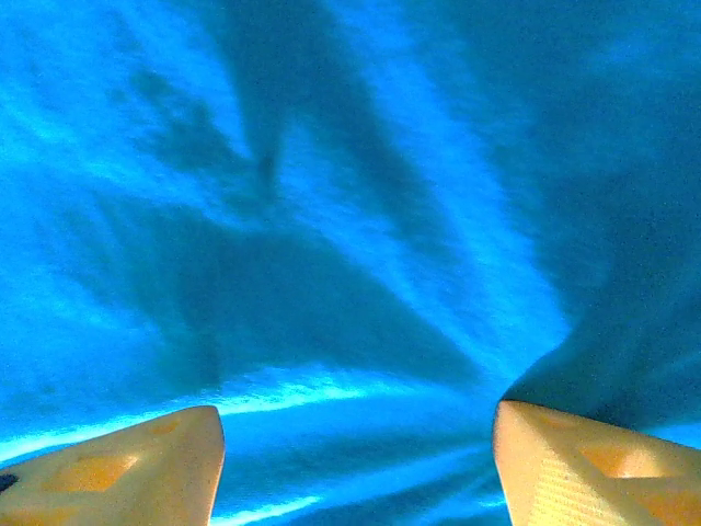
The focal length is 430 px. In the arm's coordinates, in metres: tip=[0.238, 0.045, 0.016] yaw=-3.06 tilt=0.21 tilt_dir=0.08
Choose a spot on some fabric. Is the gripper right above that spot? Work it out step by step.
Fabric: at (346, 224)
Spot straight below the gripper: (366, 398)
Gap right in the picture ≈ -0.003 m
Gap up in the picture ≈ 0.043 m
Picture right, in the arm's axes = (cos(yaw), sin(yaw)) = (cos(-3.06), sin(-3.06)) = (-0.997, -0.082)
Picture up, in the arm's axes = (-sin(yaw), cos(yaw)) = (0.082, -0.997)
Move = gap right × picture right + gap up × picture up = -0.003 × (-0.997, -0.082) + 0.043 × (0.082, -0.997) = (0.007, -0.043) m
Target = tip + move = (0.238, 0.045) + (0.007, -0.043) = (0.245, 0.002) m
Length of the move = √(0.007² + (-0.043)²) = 0.044 m
Lined up (within 0.02 m)? 0.044 ≥ 0.02, so no
